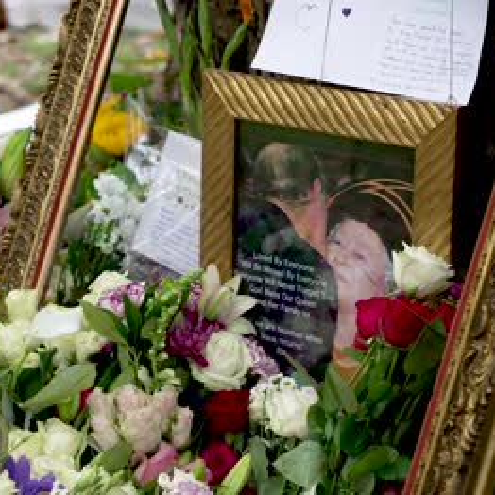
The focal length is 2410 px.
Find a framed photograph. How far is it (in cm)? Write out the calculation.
Location: (318, 203)
Edges: (299, 361), (337, 89)
Span in pixels = √((337 − 299)² + (361 − 89)²) = 275 px
Physical span ≈ 23.9 cm
Distance = focal length × physical span ÷ span in pixels = 2410 × 23.9 ÷ 275 = 209.5 cm
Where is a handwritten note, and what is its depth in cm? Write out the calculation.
Location: (174, 208)
Edges: (167, 267), (182, 135)
Span in pixels = √((182 − 167)² + (267 − 135)²) = 133 px
Physical span ≈ 12.8 cm
Distance = focal length × physical span ÷ span in pixels = 2410 × 12.8 ÷ 133 = 231.9 cm
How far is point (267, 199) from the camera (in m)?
2.139
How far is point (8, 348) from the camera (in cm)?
211.7
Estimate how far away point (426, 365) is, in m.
1.927
